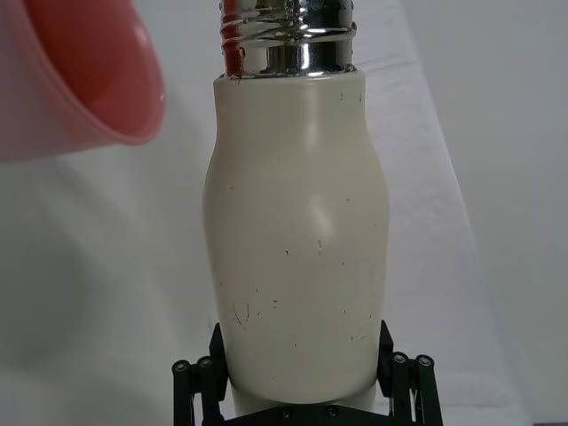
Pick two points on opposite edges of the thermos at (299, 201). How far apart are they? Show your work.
Real span ≈ 6.5 cm
Endpoints: (203, 201), (388, 201)
Span in the image = 388 − 203 = 185 px
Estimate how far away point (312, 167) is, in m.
0.104
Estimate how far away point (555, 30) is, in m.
0.560
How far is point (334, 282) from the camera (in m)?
0.116
